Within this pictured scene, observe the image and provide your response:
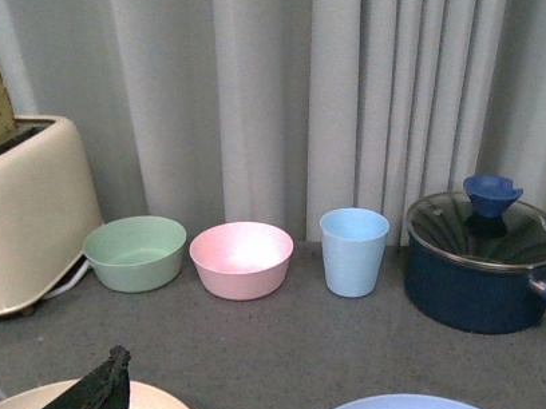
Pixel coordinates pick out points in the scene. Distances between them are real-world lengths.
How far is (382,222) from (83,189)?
354 mm

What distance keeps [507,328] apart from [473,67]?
0.284m

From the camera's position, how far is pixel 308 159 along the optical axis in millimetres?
680

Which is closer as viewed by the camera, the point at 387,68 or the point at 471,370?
the point at 471,370

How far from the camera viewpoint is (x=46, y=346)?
0.522m

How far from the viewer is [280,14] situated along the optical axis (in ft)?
1.959

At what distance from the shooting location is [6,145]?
59.1 cm

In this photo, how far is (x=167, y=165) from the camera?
0.686 metres

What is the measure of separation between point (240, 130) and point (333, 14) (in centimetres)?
16.5

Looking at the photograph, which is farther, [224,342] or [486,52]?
[486,52]

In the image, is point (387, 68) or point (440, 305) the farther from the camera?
point (387, 68)

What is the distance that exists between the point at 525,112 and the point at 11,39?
0.595m

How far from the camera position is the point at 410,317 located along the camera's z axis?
1.823 feet

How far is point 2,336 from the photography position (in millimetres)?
538

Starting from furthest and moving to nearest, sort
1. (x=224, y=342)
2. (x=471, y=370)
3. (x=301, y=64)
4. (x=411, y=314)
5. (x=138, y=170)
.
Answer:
(x=138, y=170) → (x=301, y=64) → (x=411, y=314) → (x=224, y=342) → (x=471, y=370)

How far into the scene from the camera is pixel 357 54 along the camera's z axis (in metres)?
0.589

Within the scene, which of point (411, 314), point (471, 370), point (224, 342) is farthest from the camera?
point (411, 314)

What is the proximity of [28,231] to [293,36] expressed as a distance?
35.5 centimetres

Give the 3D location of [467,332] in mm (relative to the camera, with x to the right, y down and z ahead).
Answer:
(202, 132, 533)

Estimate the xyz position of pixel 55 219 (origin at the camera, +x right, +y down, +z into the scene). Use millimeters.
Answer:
(-238, 18, 596)

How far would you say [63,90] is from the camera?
67.7cm

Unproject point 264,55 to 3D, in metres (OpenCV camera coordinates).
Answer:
(-0.009, -0.163, 0.606)

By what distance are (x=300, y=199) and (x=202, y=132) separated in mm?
153
